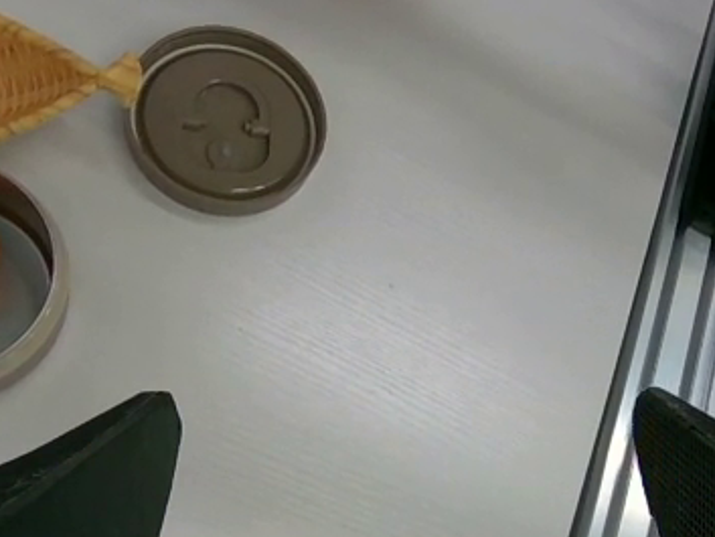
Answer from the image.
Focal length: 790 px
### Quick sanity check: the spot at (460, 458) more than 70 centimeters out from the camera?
no

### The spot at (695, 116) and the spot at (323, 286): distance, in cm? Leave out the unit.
33.6

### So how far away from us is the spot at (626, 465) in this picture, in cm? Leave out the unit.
48.2

